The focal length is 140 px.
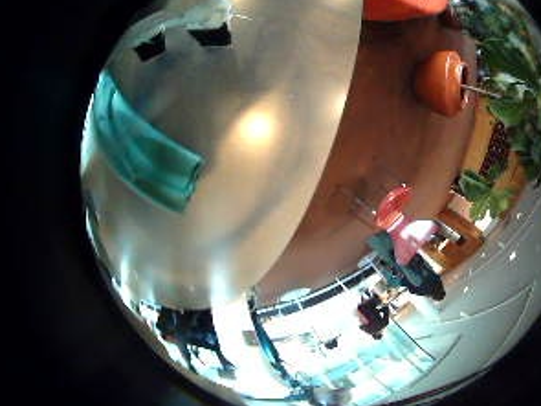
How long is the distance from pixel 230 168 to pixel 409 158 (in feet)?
6.396

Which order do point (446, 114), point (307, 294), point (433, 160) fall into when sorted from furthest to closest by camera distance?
point (307, 294), point (433, 160), point (446, 114)

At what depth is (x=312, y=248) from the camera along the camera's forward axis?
1.619 m

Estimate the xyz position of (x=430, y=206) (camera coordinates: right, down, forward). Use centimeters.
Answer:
(421.2, 42.7, 211.2)

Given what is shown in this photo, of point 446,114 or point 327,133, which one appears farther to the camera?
point 446,114

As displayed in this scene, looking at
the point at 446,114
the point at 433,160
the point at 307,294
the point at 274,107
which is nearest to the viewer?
the point at 274,107

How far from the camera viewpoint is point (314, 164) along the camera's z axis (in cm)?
9.8

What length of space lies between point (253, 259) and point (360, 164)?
46.87 inches

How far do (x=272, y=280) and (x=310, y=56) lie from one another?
7.171 ft

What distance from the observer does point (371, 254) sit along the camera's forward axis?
2.351 metres

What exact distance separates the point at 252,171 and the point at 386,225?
1293mm

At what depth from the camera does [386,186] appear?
3.970ft

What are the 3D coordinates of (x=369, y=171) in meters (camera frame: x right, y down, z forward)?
(0.914, -0.268, 1.039)

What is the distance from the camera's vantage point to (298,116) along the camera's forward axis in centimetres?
7.6

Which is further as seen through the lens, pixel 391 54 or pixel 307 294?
pixel 307 294

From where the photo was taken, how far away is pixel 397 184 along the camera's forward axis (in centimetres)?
123.9

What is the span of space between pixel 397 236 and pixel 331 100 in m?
1.289

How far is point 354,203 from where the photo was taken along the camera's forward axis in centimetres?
127.0

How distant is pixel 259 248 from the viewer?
14.9cm

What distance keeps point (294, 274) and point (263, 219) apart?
210.4 cm

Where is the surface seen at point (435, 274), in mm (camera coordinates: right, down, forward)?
(2014, 1240, 903)

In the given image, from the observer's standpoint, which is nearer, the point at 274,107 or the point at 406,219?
the point at 274,107

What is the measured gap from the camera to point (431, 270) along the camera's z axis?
3.178ft
